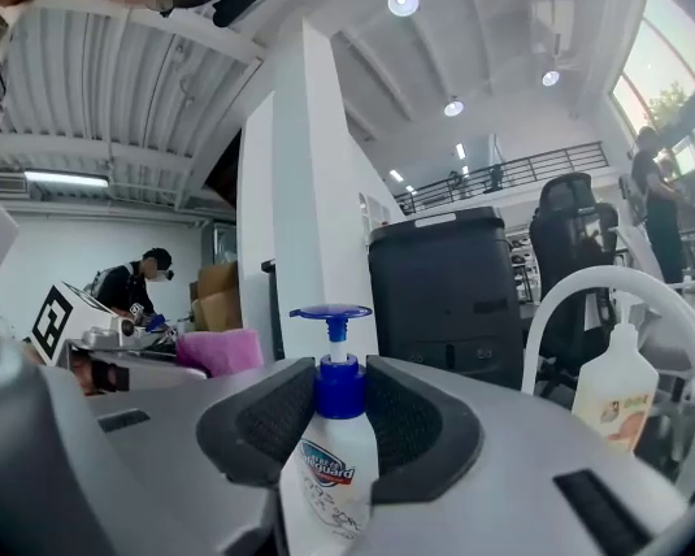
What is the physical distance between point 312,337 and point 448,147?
20.917 feet

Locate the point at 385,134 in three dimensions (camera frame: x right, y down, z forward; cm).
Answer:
(122.6, -446.8, 519.9)

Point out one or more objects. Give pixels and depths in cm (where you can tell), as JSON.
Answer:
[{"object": "soap dispenser", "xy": [335, 474]}, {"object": "cloth", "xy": [218, 352], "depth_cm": 12.8}]

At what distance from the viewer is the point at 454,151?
188.86 inches

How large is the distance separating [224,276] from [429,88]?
20.463 ft

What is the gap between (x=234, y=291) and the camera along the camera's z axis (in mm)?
1396

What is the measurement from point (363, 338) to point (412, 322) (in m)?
0.189

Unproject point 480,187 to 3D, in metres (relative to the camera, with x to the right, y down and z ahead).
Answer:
(3.643, -2.388, 4.474)

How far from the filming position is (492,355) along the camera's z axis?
21.97 inches

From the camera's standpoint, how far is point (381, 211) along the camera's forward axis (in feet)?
8.711

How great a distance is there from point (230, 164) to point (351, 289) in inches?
98.76

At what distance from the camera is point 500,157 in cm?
420.4

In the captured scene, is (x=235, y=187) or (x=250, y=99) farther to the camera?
(x=235, y=187)

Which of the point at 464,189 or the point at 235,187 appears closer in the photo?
the point at 235,187

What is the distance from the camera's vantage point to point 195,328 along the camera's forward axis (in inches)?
52.25

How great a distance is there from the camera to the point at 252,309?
4.196 feet

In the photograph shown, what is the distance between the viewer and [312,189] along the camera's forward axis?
0.501 meters

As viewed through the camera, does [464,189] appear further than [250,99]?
Yes
